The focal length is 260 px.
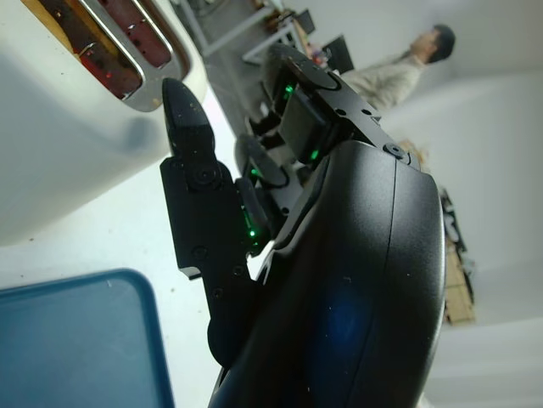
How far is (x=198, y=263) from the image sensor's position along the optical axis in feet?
0.22

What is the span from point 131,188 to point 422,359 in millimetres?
299

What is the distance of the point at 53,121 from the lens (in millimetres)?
80

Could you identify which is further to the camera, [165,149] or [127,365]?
[127,365]

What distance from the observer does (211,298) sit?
6.5cm

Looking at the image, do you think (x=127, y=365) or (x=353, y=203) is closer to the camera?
(x=353, y=203)

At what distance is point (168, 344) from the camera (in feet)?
0.88

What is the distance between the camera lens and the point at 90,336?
204 mm

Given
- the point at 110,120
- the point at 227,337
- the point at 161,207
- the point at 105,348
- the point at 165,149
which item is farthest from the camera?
the point at 161,207

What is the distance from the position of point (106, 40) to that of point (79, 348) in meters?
0.22

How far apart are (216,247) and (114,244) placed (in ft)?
0.74

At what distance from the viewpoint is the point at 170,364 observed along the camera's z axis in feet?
0.87

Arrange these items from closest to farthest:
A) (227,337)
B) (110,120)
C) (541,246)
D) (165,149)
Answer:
1. (227,337)
2. (110,120)
3. (165,149)
4. (541,246)

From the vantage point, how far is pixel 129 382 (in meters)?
0.22

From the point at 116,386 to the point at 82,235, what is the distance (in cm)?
13.0

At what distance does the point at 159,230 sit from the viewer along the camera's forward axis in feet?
0.99

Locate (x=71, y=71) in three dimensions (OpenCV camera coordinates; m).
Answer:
(-0.057, -0.038, 0.075)

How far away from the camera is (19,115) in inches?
3.01

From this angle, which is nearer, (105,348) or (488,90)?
(105,348)

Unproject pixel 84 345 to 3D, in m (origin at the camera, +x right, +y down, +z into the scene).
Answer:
(-0.142, 0.114, 0.198)

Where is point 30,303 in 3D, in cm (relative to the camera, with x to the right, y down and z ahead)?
(-16.4, 7.2, 17.6)

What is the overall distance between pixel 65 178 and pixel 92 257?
155 millimetres
